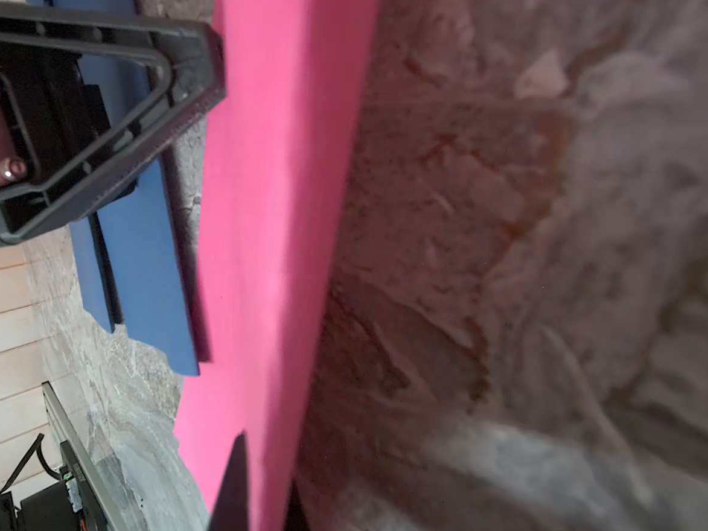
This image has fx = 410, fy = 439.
Tell me which of the point at column 394, row 240 and the point at column 58, row 113 sits nearer to the lens. -> point at column 394, row 240
How far is the point at column 666, row 116 from me, looking through this camera (centimeters)? No need to be exact. Number only. -> 5
Where along the depth axis is the point at column 151, row 305, counting from the camera (centimeters)? No need to be exact. Number only. -> 17
Estimate depth: the point at column 482, row 118. (in centimeters) No need to be exact. Number only. -> 7
From this vantage point, how far off is the point at column 180, row 239 (centimeters)? No need to be exact. Number only. -> 14
Compute the depth of the point at column 398, row 487 in camera coordinates. (in centimeters) No need to be exact. Number only. -> 10
